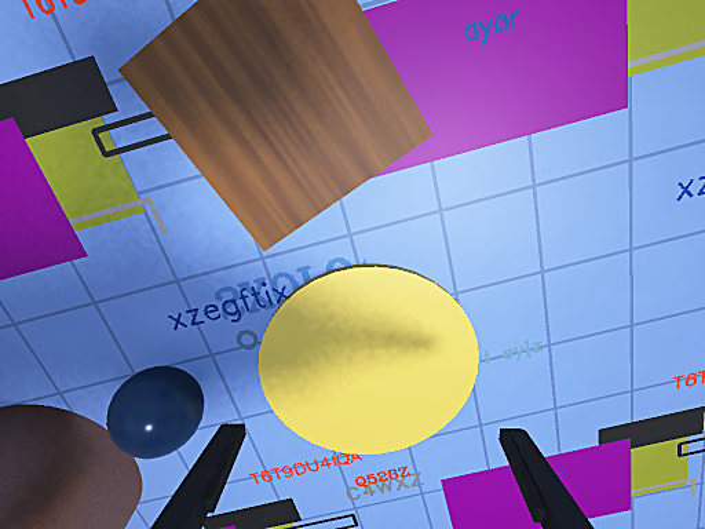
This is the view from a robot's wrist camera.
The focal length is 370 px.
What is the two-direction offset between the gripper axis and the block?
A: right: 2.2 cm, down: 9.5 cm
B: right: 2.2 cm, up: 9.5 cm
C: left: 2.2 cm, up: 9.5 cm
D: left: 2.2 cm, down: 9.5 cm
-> C
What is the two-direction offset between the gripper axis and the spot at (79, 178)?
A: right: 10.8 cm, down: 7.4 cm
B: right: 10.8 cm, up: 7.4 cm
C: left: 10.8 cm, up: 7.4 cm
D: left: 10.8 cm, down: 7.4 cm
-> C
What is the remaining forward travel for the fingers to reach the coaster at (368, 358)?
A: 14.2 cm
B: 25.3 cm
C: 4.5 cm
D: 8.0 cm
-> C
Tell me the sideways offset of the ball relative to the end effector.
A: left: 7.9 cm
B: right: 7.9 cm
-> A
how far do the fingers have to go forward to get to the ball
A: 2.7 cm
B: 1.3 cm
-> B
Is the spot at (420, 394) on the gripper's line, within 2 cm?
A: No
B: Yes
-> A
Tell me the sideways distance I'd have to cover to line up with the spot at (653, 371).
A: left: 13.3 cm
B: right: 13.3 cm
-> B
